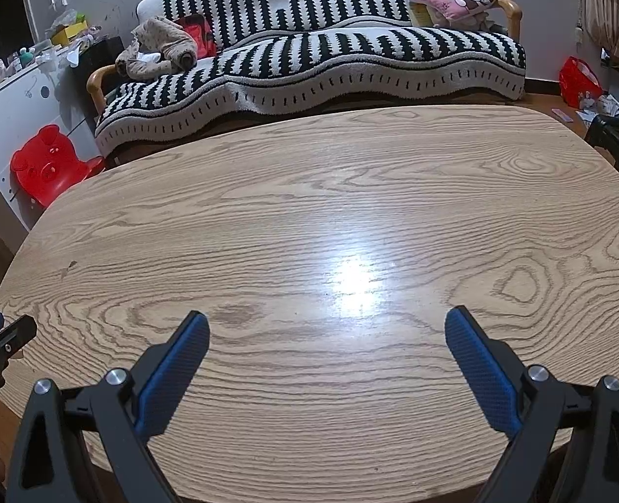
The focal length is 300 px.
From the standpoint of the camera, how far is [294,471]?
0.550 ft

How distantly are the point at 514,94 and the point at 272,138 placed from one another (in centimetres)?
92.3

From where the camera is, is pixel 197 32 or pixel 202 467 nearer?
pixel 202 467

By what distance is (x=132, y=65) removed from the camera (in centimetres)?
90.0

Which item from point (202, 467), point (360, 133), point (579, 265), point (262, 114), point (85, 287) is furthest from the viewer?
point (262, 114)

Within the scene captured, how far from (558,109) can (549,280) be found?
189.2cm

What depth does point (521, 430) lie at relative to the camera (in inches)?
1.85

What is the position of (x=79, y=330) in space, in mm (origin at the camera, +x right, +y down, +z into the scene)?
(-279, 101, 276)

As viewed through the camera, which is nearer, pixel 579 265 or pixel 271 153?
pixel 579 265

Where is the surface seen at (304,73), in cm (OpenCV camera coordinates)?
(-2.0, -52.7, 78.8)

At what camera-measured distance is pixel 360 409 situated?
7.51 inches

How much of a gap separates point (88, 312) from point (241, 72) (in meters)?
0.812

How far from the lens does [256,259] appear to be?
30.1 cm

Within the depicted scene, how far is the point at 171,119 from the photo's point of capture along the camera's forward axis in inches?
34.32

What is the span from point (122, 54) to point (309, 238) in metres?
1.321

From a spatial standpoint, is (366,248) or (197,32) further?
(197,32)

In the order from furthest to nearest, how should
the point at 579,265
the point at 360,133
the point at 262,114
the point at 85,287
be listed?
1. the point at 262,114
2. the point at 360,133
3. the point at 85,287
4. the point at 579,265

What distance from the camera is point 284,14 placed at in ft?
3.371

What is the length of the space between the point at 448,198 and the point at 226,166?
0.315m

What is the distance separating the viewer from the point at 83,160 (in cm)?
126.7

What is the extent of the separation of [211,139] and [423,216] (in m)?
0.404

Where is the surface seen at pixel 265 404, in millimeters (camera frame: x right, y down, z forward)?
(-34, 115, 205)

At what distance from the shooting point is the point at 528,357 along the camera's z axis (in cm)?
17.9
